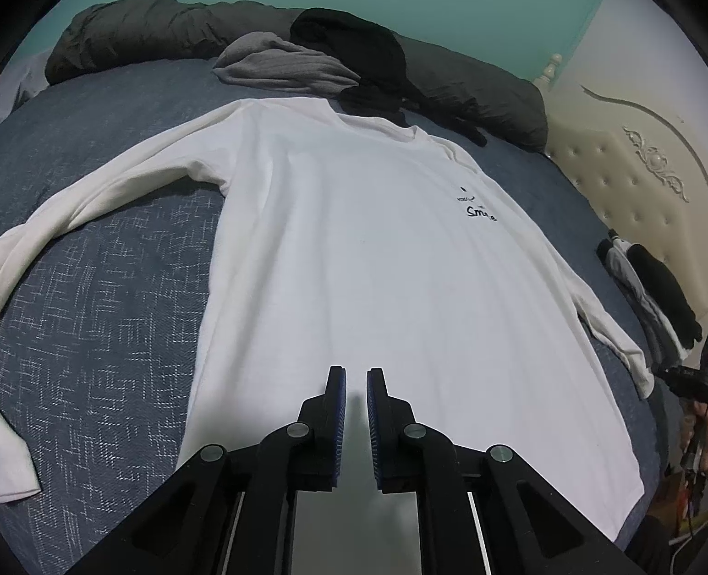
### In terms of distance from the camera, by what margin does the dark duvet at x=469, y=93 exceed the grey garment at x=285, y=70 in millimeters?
Approx. 330 mm.

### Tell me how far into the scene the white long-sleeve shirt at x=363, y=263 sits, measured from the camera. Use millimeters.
Approx. 201 mm.

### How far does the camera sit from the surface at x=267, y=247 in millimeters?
Approx. 175 mm.

